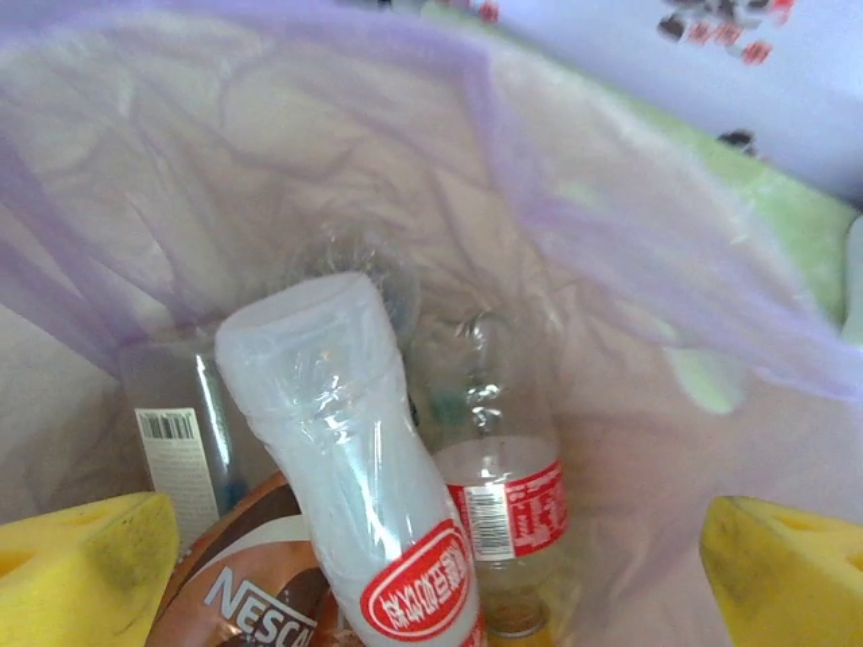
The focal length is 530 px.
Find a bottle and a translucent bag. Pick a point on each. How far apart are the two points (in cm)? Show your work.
Bottle: pixel (490, 437), depth ~ 21.7 cm
Translucent bag: pixel (178, 142), depth ~ 14.5 cm
Gap in the image plane ~ 13.5 cm
Depth gap = 21.7 - 14.5 = 7.2 cm
Straight-line distance = sqrt(gap in the image plane**2 + depth gap**2) = sqrt(13.5**2 + 7.2**2) = 15.3 cm
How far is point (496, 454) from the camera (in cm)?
21.4
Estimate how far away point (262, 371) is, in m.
0.147
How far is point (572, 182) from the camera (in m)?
0.138
